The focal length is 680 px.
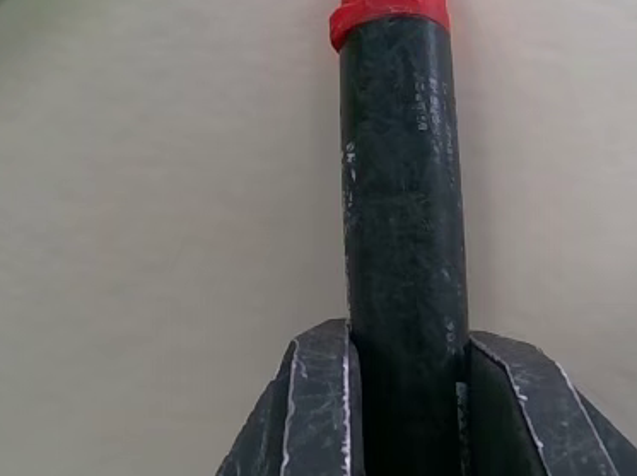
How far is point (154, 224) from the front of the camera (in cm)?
11.8

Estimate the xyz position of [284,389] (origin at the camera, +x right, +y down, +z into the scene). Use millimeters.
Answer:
(-4, 17, 75)

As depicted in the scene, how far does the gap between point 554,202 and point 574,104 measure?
0.02 m

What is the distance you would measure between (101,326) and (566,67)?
9.0 centimetres

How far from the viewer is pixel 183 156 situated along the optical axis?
0.395 feet

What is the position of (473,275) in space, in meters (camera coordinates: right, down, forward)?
(0.025, 0.006, 0.107)

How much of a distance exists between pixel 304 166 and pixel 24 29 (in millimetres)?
59

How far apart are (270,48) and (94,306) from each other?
55 mm

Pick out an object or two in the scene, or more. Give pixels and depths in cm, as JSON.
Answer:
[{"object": "red marker", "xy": [397, 207], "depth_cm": 9.1}]

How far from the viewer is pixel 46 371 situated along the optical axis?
11.3cm

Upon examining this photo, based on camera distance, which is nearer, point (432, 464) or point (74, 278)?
point (432, 464)

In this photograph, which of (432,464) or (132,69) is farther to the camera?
(132,69)

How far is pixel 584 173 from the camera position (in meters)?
0.11

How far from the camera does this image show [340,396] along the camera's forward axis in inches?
2.86

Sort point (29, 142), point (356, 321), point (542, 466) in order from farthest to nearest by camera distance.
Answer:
point (29, 142)
point (356, 321)
point (542, 466)

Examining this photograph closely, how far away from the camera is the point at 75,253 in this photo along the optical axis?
0.12m

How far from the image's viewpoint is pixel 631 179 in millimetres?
110

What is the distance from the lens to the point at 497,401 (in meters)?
0.08
